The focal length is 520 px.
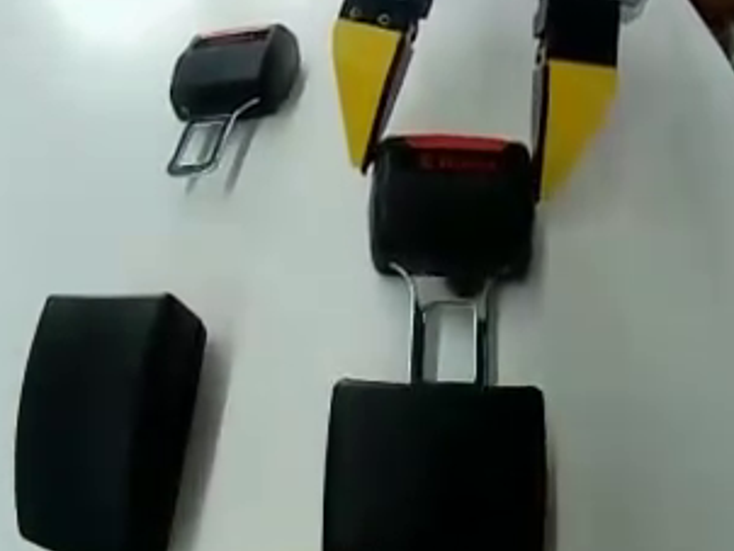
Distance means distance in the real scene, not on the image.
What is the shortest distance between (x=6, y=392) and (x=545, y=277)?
20.2cm

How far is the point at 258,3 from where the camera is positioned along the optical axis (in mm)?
277

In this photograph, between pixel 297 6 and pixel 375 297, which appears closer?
pixel 375 297

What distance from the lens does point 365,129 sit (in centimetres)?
16.0

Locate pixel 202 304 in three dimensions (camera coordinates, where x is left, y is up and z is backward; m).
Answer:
(0.056, -0.009, -0.168)

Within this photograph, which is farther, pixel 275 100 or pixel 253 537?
pixel 275 100

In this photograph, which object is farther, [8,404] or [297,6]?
[297,6]

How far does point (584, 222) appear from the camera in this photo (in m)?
0.174

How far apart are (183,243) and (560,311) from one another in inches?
5.29

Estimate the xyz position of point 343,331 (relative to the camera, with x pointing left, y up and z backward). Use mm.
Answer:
(7, -17, -158)

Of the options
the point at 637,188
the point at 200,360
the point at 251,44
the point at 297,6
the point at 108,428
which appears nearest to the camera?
the point at 108,428

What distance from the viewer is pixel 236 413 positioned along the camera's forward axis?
0.147m

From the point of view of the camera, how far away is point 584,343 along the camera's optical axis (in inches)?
5.89

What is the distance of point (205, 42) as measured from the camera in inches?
8.33

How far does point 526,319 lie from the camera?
0.156 m

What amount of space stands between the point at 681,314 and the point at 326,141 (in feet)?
0.488

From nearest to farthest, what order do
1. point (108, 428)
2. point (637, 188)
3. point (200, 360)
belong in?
point (108, 428) < point (200, 360) < point (637, 188)

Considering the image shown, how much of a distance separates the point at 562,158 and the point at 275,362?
109mm

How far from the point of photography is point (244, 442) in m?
0.142

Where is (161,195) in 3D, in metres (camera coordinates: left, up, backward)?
(0.084, 0.034, -0.197)

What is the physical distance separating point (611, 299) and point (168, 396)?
14.1cm

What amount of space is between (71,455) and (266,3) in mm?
265

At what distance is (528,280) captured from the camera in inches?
6.41
